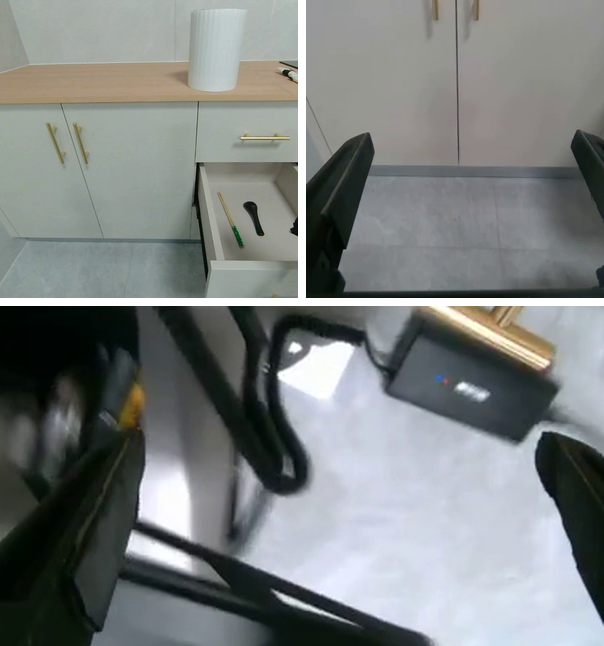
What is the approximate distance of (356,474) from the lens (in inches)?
29.18

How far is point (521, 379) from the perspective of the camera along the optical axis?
0.64 metres

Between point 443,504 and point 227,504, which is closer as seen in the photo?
point 227,504

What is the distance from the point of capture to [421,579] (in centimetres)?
87.4

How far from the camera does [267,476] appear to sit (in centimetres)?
49.2

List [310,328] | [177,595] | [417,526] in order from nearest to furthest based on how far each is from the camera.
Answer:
1. [177,595]
2. [310,328]
3. [417,526]

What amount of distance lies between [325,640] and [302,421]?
436 mm

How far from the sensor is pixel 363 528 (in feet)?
2.65

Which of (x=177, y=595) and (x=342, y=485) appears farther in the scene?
(x=342, y=485)

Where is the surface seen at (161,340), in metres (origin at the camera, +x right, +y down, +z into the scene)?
(-0.107, -0.105, 0.398)

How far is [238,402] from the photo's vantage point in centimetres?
44.5

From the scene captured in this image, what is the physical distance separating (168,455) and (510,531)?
55.9 centimetres

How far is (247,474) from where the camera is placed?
19.67 inches

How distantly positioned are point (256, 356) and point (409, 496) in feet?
1.34

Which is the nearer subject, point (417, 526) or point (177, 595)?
point (177, 595)

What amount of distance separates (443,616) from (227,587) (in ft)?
2.42

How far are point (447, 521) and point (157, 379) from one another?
1.717 ft

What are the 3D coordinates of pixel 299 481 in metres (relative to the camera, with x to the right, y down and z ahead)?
(-0.003, 0.004, 0.516)

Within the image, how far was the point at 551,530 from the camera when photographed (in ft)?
2.60

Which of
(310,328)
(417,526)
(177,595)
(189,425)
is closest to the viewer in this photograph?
(177,595)

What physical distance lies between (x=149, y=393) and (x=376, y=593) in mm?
606

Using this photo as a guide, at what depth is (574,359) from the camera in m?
0.64

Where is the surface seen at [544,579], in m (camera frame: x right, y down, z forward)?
(0.395, 0.169, 0.858)
